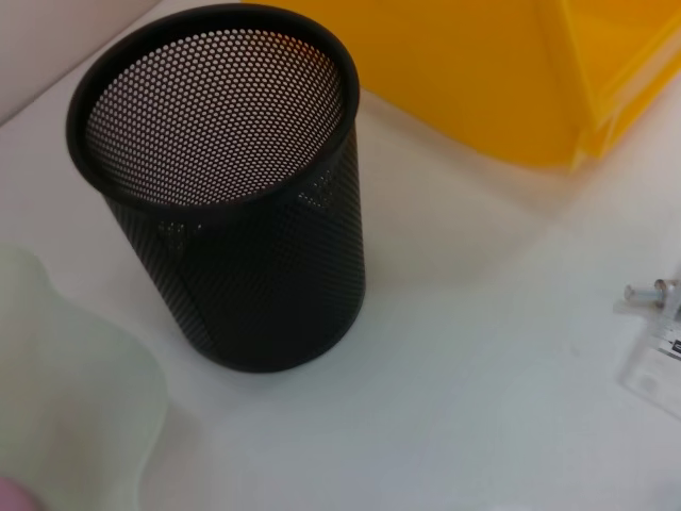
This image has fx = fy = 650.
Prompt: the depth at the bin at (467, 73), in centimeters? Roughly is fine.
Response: 26 centimeters.

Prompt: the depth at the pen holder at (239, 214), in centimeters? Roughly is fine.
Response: 17 centimeters.

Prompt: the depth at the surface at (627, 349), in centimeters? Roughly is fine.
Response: 24 centimeters.

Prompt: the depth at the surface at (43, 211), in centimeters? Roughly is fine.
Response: 30 centimeters.

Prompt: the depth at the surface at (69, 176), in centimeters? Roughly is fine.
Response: 31 centimeters.

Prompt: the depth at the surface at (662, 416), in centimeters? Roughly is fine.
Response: 23 centimeters.

